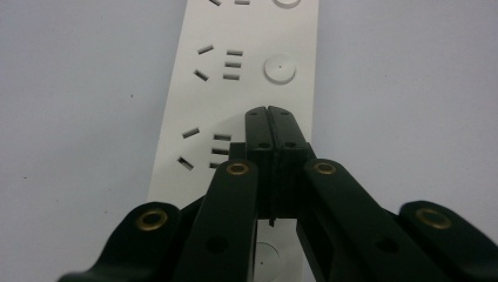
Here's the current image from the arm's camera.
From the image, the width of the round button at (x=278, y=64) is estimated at 0.014 m.
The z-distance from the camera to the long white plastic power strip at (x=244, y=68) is 0.119 m.
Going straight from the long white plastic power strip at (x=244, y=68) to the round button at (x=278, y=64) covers 0.016 m.
